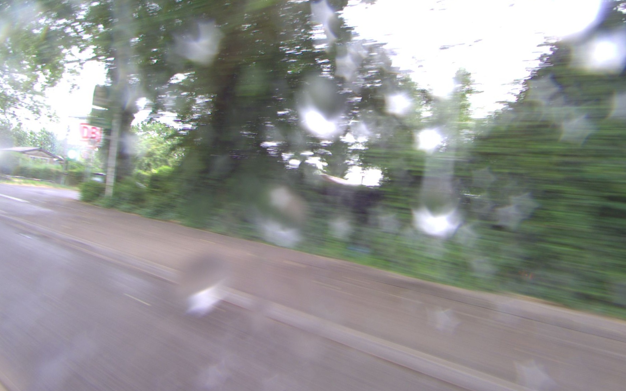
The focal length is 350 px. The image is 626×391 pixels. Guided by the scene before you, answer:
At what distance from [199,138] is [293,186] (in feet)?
14.3

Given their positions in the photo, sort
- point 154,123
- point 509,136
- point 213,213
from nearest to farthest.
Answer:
point 509,136
point 154,123
point 213,213

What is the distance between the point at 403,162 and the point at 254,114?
20.6ft

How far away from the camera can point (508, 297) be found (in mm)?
6652

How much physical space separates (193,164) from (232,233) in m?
2.95

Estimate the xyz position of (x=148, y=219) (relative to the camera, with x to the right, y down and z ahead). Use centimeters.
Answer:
(-604, 87, 1285)

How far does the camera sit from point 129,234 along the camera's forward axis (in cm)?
932

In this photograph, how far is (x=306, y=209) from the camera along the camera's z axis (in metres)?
10.3

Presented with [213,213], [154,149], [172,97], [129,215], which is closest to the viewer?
[172,97]

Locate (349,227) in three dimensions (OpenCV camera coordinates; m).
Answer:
(0.98, 0.83, 9.35)

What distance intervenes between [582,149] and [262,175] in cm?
776

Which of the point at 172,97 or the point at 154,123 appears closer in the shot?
the point at 172,97

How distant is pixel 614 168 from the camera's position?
19.6 feet

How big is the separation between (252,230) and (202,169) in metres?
3.18

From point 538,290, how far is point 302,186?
7557mm

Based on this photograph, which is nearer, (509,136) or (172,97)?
(509,136)

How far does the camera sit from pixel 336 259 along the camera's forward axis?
8985 mm

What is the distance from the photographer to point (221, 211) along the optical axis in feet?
38.2

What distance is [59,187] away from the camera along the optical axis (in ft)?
85.5

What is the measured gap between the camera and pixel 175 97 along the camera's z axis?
856 centimetres

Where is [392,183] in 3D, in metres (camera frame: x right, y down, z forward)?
(2.02, -0.29, 8.80)

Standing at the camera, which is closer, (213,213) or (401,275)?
(401,275)

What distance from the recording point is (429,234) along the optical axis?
7544mm
